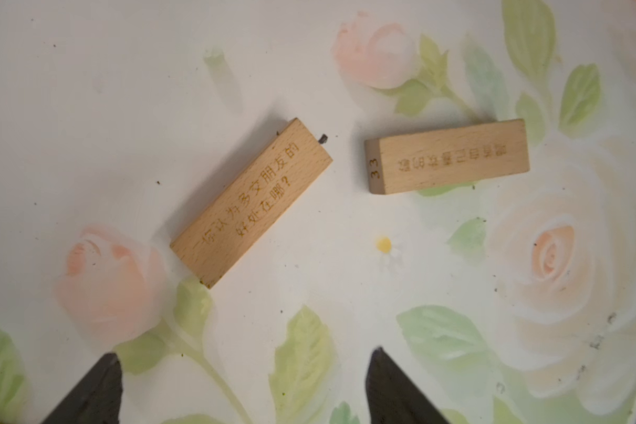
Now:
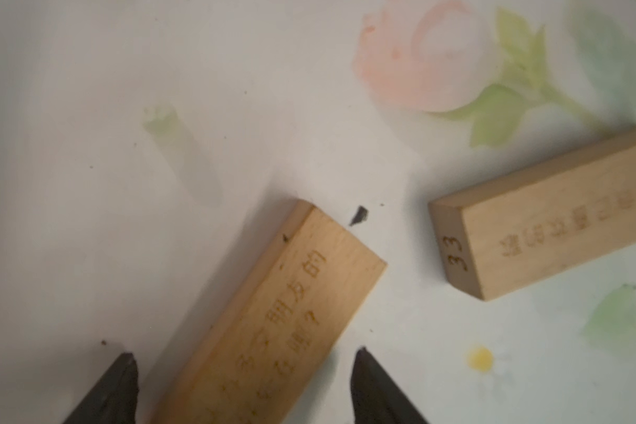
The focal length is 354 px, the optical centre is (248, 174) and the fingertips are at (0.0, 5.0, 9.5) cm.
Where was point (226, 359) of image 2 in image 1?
[234, 193]
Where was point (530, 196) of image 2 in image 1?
[419, 139]
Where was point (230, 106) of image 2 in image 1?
[256, 58]
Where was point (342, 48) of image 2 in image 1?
[326, 39]
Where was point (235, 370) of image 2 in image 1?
[238, 201]
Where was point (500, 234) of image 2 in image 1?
[399, 157]
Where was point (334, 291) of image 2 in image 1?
[300, 168]
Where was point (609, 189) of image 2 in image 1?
[465, 145]
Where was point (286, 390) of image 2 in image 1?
[265, 219]
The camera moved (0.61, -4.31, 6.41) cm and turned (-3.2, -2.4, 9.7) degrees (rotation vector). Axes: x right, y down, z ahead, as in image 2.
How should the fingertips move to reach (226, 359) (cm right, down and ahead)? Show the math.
In image 1: (234, 193)
Lens distortion: small
Without the rotation = (234, 193) rotated by (3.2, 2.4, -9.7) degrees = (251, 174)
Disparity in y = 174 - 359 = -185 px
Pixels from centre = 174 - 174 = 0 px
Depth = (focal length * move down - pixels from centre * move ahead) / disparity = (354 * (-4.31) - 0 * 6.41) / (-185) = (-1525.74 - 0) / (-185) = -1525.74 / (-185) = 8.2 cm
Right of the camera ~ -0.5 cm
Down from the camera ~ 4.1 cm
From the fingertips = (right, down, depth) - fingertips = (-0.5, 4.1, 8.2) - (0.0, 5.0, 9.5) = (-0.5, -0.9, -1.3) cm
Would the fingertips close on that exact spot? maybe
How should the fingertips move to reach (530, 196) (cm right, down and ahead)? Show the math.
In image 1: (419, 139)
Lens distortion: small
Without the rotation = (419, 139) rotated by (3.2, 2.4, -9.7) degrees = (429, 87)
Disparity in y = 87 - 196 = -109 px
Pixels from centre = 87 - 174 = -87 px
Depth = (focal length * move down - pixels from centre * move ahead) / disparity = (354 * (-4.31) - (-87) * 6.41) / (-109) = (-1525.74 - (-557.67)) / (-109) = -968.07 / (-109) = 8.9 cm
Right of the camera = (x - centre x) * depth / focal length = (530 - 248) * 8.9 / 354 = 7.1 cm
Down from the camera = (y - centre y) * depth / focal length = (196 - 174) * 8.9 / 354 = 0.6 cm
From the fingertips = (right, down, depth) - fingertips = (7.1, 0.6, 8.9) - (0.0, 5.0, 9.5) = (7.1, -4.4, -0.6) cm
Would the fingertips close on that exact spot? no
